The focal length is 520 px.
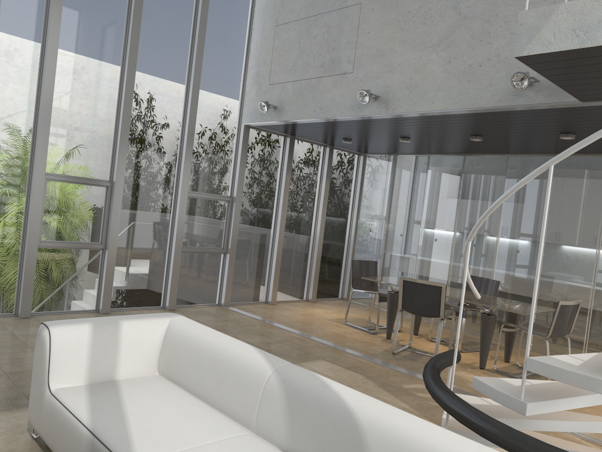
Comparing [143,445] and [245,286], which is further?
[245,286]

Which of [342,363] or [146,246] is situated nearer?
[342,363]

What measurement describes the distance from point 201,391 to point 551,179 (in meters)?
2.17

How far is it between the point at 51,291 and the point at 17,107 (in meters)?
2.09

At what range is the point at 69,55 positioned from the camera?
593 centimetres

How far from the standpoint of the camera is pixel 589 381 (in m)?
2.13

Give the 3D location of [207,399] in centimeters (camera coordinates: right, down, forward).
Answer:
(-54, 99, 299)

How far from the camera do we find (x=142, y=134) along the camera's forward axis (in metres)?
6.63

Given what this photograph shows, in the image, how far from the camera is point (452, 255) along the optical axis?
8.07 m

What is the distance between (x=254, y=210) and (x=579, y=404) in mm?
5965

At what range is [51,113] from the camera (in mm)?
5759

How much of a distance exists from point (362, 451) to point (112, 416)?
1.30m

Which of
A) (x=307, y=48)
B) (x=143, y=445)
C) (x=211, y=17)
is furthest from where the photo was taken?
(x=211, y=17)

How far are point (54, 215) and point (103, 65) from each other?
1.87 metres

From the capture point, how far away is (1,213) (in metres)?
5.62

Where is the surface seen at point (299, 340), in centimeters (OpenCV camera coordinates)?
(-2, 136, 622)

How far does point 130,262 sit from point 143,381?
148 inches

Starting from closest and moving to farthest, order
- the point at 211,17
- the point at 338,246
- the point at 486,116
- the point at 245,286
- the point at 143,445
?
the point at 143,445 < the point at 486,116 < the point at 211,17 < the point at 245,286 < the point at 338,246

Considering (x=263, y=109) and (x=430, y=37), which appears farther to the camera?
(x=263, y=109)

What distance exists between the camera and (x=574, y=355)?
2.48 meters

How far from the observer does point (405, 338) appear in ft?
23.0

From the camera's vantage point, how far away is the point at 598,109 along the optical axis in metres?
4.49

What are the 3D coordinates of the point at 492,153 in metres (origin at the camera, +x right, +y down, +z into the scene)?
(2.80, -1.06, 7.62)
